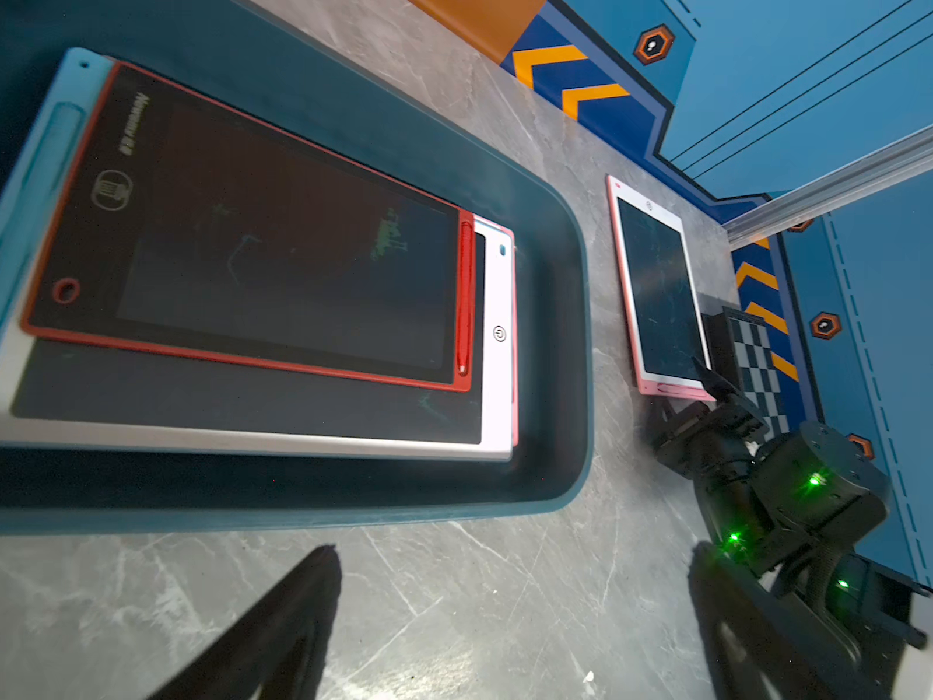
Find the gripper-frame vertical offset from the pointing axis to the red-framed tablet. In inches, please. up: 1.3
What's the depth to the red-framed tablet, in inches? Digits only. 9.2
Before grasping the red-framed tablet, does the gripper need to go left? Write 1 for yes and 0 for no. 1
